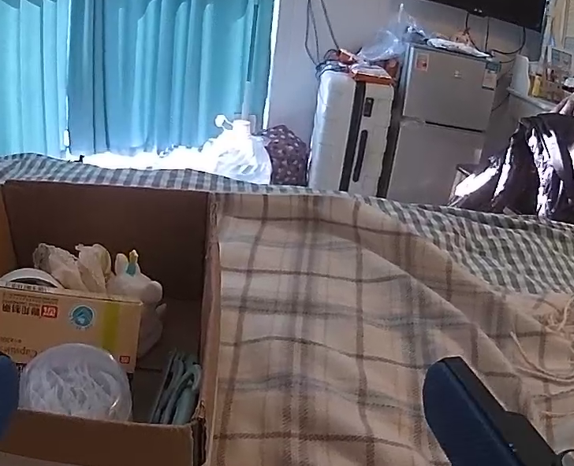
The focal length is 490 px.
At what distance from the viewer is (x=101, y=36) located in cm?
208.2

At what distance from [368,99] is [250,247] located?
57.11 inches

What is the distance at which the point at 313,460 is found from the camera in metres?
0.297

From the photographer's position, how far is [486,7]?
195.0 centimetres

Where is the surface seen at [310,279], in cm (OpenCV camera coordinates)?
(2.2, 4.4, 45.7)

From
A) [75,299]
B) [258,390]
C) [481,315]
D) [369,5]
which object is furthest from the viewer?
[369,5]

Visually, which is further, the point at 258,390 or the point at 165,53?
the point at 165,53

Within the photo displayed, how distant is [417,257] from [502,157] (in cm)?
100.9

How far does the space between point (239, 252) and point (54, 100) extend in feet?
5.910

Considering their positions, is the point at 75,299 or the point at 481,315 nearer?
the point at 75,299

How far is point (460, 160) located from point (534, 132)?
723mm

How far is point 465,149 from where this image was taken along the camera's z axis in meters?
1.934

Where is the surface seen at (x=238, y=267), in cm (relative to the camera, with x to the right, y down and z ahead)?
(-4.6, 3.3, 46.8)

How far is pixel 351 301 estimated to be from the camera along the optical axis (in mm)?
438

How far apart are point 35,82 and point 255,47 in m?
1.032

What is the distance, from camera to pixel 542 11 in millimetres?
1945

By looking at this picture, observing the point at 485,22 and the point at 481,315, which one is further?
the point at 485,22

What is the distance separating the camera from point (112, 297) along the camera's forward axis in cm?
31.3

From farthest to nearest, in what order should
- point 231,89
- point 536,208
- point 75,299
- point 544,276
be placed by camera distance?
point 231,89
point 536,208
point 544,276
point 75,299

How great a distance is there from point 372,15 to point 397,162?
700 millimetres

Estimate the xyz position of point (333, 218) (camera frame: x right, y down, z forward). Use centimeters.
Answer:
(4.9, -1.5, 51.7)

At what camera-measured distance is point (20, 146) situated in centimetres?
165.1

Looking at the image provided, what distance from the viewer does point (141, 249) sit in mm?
397
